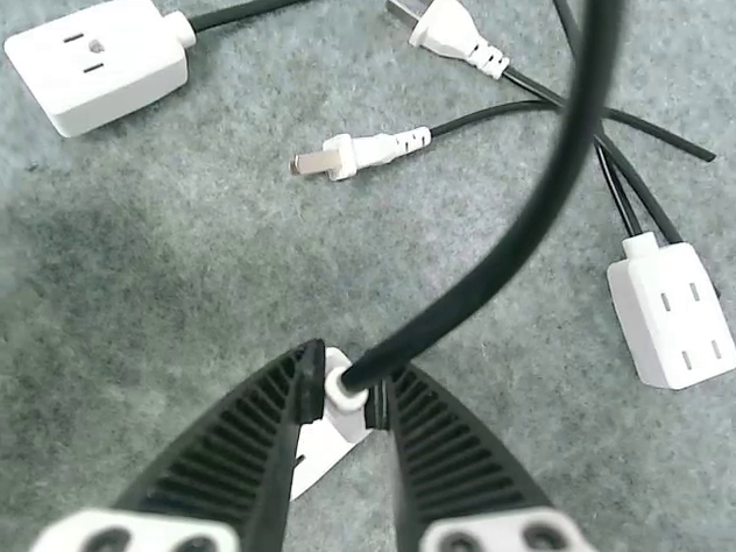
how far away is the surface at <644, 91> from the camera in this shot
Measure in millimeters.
approx. 221 millimeters
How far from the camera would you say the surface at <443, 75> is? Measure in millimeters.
approx. 210 millimeters
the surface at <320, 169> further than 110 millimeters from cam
yes
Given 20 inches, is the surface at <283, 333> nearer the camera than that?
yes
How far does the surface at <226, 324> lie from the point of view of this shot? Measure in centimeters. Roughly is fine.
approx. 19 centimeters
